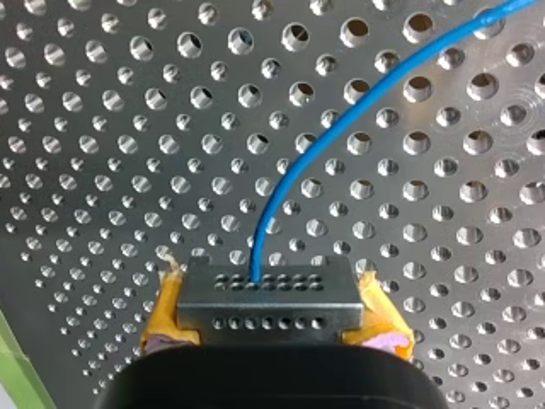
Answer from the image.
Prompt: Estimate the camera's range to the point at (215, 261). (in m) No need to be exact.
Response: 0.25 m

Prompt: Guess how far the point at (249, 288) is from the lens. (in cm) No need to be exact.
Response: 12 cm

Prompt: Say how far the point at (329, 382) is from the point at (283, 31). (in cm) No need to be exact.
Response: 13 cm

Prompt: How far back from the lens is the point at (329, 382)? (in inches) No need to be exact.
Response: 3 in

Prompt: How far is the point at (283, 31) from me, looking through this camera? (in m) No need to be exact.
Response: 0.18 m

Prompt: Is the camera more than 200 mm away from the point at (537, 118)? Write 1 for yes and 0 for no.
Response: 0

